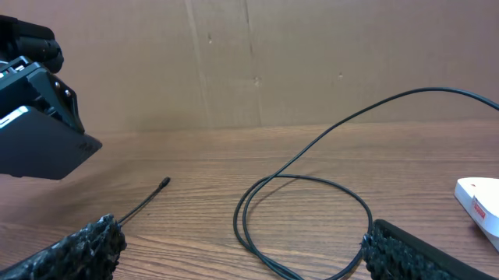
How far to the side of the end effector does the socket at column 479, row 206 lie?
=> 0.249 m to the right.
How far to the side of the end effector does the phone at column 39, row 148 lie?
=> 0.223 m to the left.
